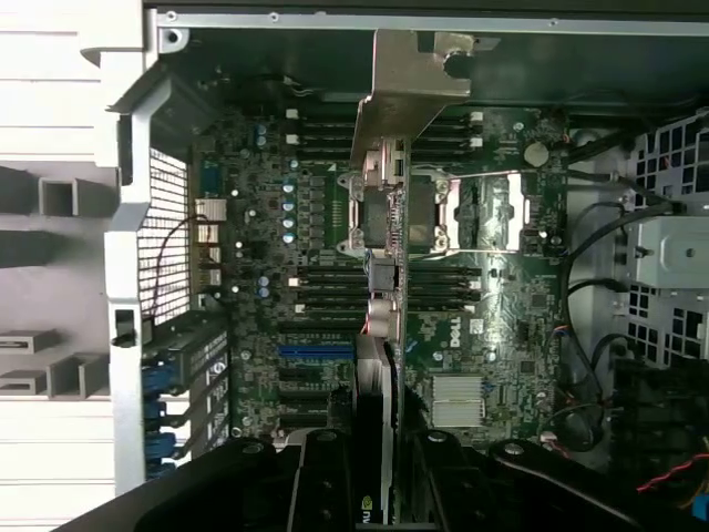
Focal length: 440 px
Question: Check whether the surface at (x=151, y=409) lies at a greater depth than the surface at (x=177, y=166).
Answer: no

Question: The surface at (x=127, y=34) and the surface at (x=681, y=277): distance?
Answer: approximately 36.2 cm

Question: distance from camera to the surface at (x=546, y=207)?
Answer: approximately 36.6 cm

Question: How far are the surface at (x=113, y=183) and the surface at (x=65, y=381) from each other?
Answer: approximately 17.3 cm

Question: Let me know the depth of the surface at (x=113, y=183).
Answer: approximately 37.9 cm

